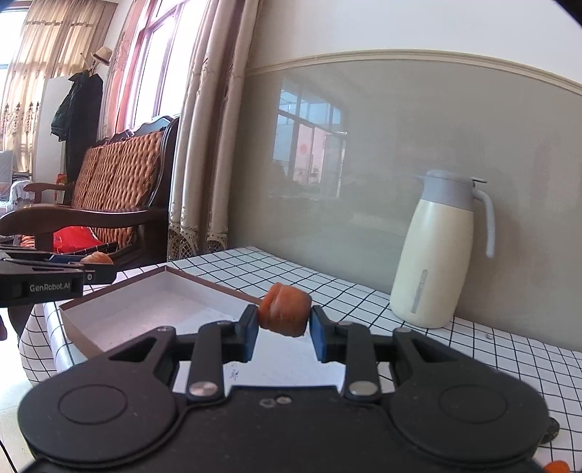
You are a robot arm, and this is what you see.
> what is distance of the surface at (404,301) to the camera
44.3 centimetres
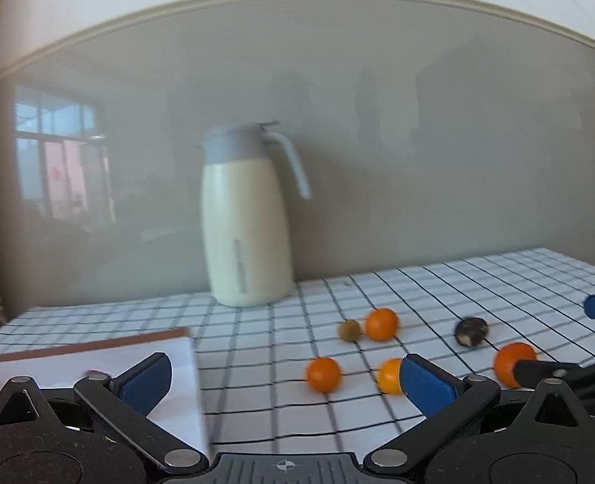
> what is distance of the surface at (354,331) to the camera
38.1 centimetres
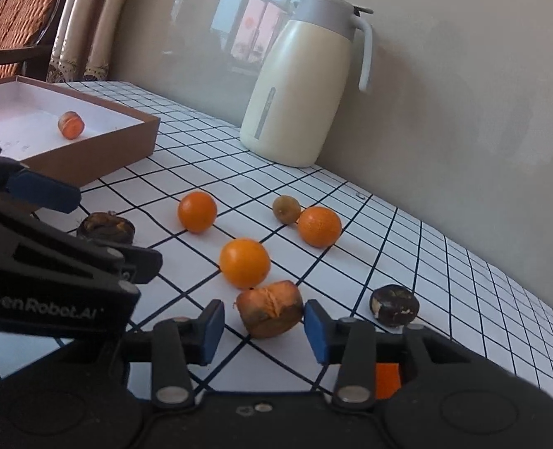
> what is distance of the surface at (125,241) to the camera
18.1 centimetres
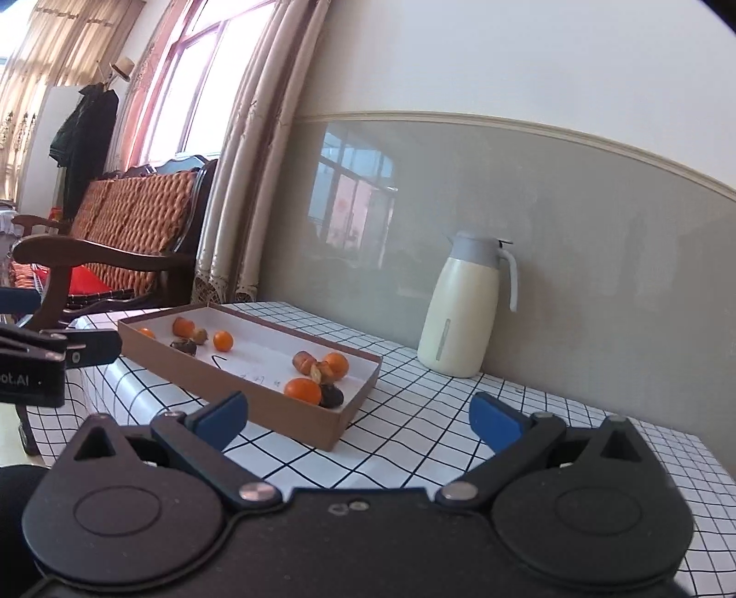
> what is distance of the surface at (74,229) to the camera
159.1 centimetres
